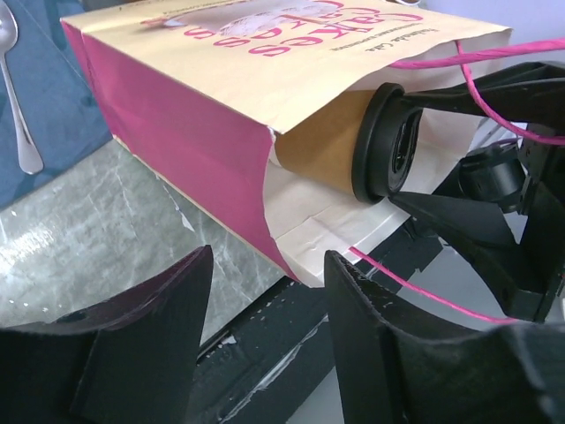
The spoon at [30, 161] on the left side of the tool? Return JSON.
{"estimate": true}
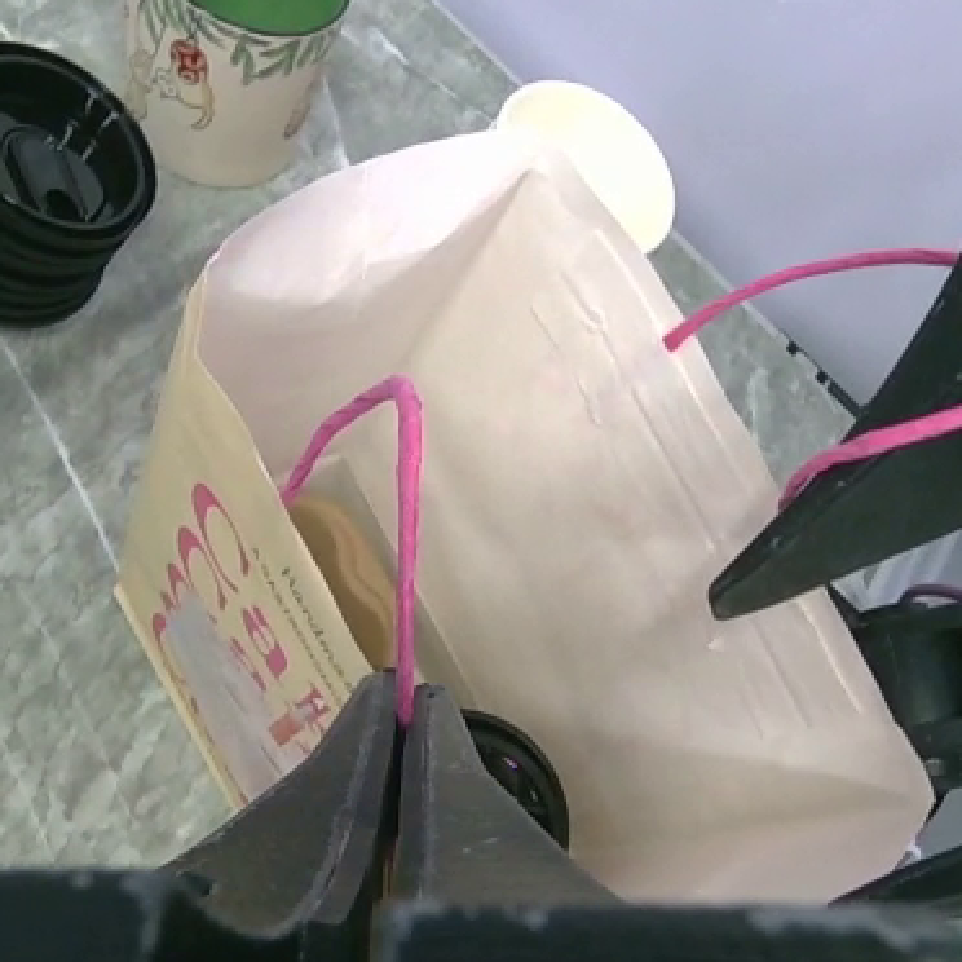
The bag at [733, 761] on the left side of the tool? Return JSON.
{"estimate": false}
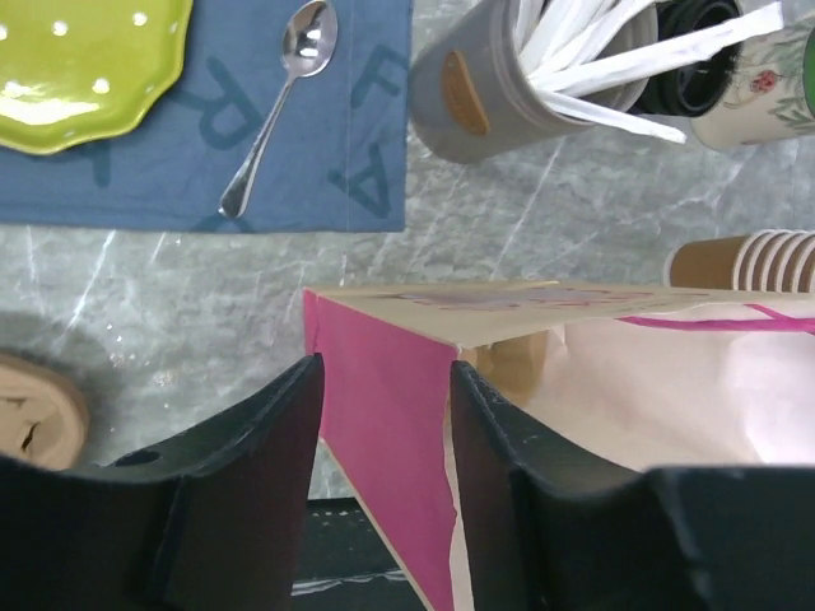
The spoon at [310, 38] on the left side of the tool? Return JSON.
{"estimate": true}
